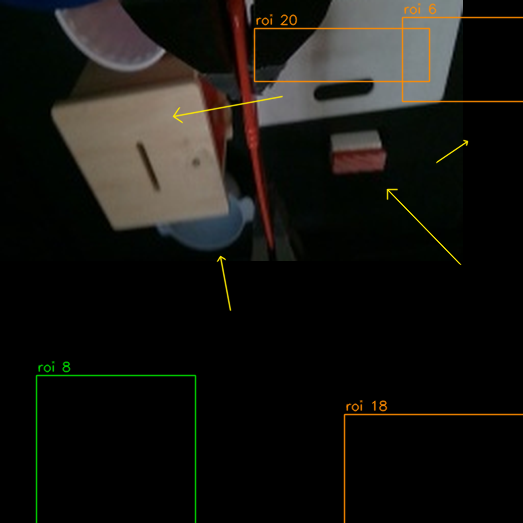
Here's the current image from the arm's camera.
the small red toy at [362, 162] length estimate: 7cm
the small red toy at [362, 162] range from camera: 42cm
